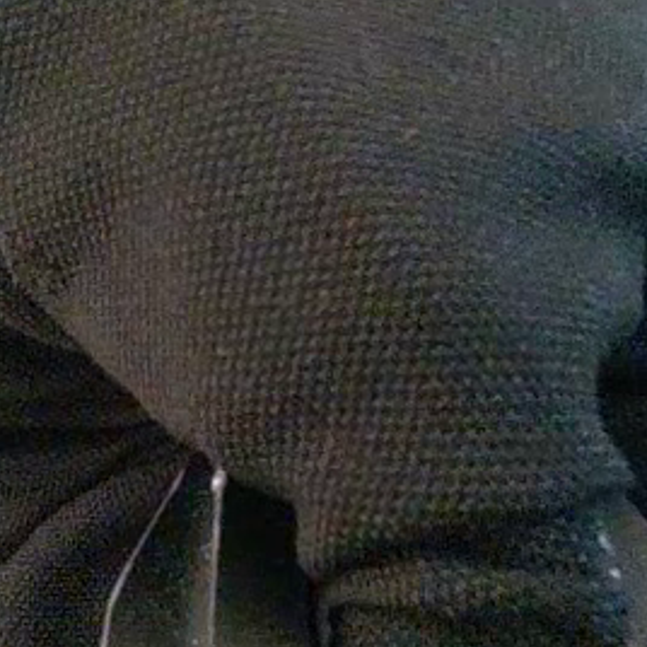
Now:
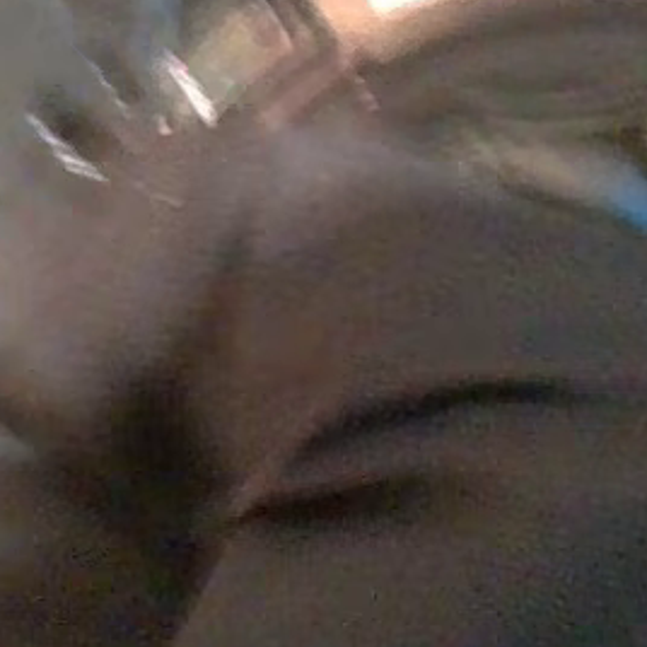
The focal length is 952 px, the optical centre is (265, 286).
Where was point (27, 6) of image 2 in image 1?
out of view
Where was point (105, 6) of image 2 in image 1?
out of view
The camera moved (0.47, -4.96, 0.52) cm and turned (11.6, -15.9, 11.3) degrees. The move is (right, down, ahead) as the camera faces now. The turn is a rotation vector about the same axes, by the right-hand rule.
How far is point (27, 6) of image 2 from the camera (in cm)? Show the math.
In image 1: out of view, so can't triangulate
Depth by eye ≈ 27.7 cm
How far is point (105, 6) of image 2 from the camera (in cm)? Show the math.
In image 1: out of view, so can't triangulate
Depth by eye ≈ 28.1 cm
